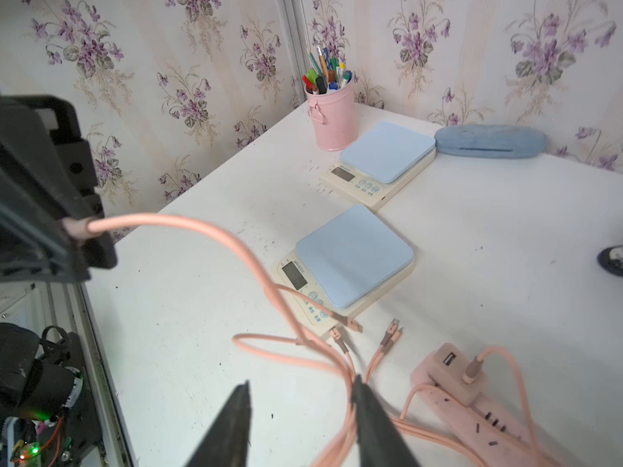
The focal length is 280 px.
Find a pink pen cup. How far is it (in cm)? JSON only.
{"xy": [332, 107], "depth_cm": 51.6}
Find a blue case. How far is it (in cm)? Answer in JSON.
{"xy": [476, 140], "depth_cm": 45.1}
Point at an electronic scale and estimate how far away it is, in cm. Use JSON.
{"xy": [391, 153], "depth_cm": 48.2}
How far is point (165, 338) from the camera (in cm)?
41.7
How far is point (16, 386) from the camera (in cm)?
31.1
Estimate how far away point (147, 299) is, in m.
0.473
